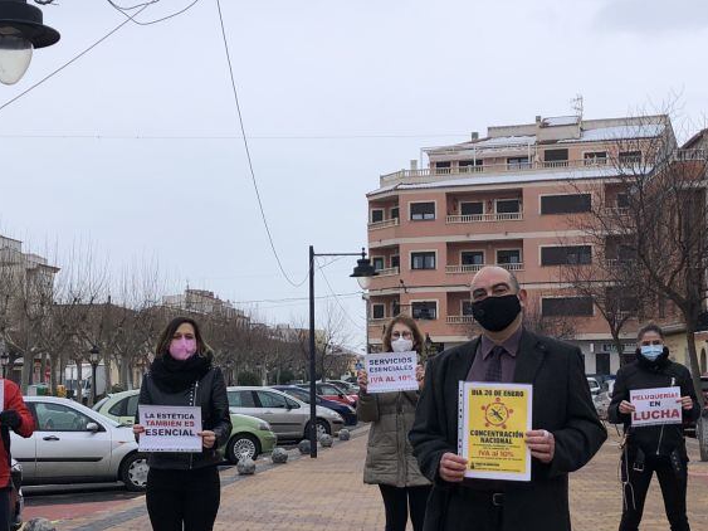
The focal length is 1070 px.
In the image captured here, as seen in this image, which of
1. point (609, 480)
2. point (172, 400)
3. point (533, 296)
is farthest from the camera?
point (533, 296)

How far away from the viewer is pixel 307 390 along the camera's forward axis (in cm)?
4013

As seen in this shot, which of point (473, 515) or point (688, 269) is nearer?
point (473, 515)

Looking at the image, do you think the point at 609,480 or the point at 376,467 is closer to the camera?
the point at 376,467

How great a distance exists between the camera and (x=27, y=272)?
5132cm

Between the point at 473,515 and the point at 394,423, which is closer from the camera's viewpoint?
the point at 473,515

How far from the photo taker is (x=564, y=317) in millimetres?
59170

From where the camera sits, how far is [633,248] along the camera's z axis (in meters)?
22.7

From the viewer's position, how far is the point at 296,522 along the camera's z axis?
37.4ft

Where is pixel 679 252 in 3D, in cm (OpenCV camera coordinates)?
(642, -24, 2148)

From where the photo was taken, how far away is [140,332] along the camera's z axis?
57330 mm

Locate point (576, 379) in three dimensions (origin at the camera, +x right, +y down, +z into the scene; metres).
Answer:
(0.83, 0.42, 3.99)

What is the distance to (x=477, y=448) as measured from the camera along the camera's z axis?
12.6ft

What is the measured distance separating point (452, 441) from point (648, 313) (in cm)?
4705

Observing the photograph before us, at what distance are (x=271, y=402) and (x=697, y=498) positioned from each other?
53.3ft

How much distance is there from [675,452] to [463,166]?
7345 cm

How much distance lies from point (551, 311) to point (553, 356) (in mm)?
59000

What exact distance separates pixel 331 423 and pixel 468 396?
29.3 m

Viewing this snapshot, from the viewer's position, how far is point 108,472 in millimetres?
15795

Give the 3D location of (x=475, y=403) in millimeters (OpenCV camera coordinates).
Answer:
(448, 507, 3923)

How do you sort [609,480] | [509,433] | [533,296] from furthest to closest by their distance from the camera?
[533,296], [609,480], [509,433]

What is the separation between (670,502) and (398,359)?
210 centimetres

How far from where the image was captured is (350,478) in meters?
17.2
